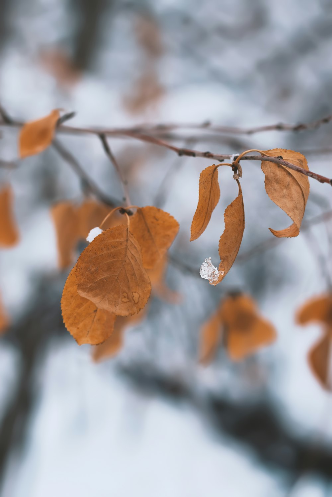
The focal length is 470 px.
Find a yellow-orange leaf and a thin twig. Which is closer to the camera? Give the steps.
Yellow-orange leaf: at (231, 235), depth ≈ 18.4 cm
Thin twig: at (116, 168), depth ≈ 25.5 cm
Comparison: 18.4 < 25.5
Closer: yellow-orange leaf
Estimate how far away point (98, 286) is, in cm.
19.8
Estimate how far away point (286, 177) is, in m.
0.19
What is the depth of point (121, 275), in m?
0.20
